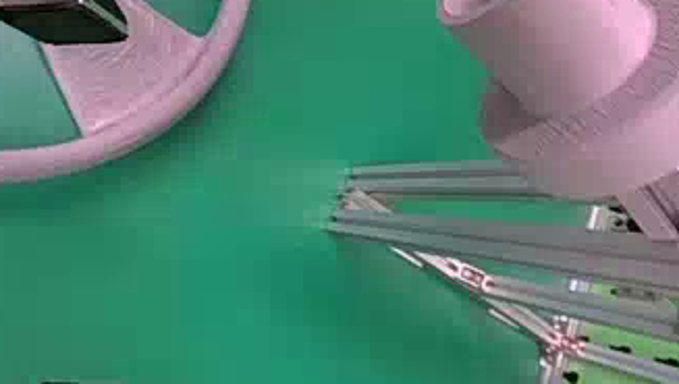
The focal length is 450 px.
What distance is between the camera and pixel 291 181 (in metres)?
0.361

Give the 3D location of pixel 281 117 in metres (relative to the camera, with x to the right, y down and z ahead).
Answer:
(-0.046, -0.058, 0.356)

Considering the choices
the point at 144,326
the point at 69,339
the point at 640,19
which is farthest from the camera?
the point at 144,326

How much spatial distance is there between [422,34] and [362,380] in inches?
13.23

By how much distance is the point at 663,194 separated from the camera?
161 mm

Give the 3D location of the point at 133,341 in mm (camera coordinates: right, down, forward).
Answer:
(-135, 99, 291)

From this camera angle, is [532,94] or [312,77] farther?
[312,77]

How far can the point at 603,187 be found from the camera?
0.126m

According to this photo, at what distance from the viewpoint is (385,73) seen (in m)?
0.417

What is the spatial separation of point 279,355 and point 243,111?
0.193 m

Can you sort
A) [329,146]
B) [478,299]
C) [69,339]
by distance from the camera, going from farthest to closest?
[478,299], [329,146], [69,339]

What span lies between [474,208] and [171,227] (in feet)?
1.055

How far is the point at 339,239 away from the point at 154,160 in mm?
163

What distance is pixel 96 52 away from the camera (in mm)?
266

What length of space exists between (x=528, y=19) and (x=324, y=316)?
1.037 ft

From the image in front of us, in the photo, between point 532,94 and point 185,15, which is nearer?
point 532,94

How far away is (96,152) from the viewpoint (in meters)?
0.237

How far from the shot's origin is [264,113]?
0.348 m

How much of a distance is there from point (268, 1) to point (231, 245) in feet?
0.622

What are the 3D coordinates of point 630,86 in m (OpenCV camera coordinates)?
(0.074, -0.027, 0.113)

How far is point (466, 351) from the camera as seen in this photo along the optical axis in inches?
19.14

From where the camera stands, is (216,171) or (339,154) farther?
(339,154)

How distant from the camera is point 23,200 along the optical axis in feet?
0.849
